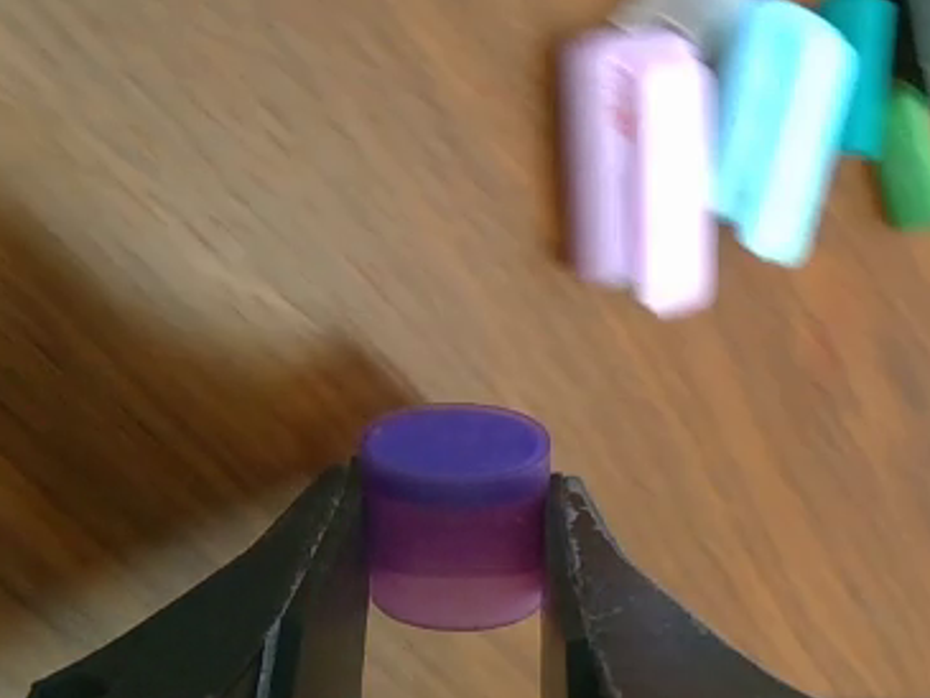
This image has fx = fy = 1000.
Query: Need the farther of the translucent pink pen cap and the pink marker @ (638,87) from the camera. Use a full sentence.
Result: Out of the translucent pink pen cap and the pink marker @ (638,87), the one further from the camera is the pink marker.
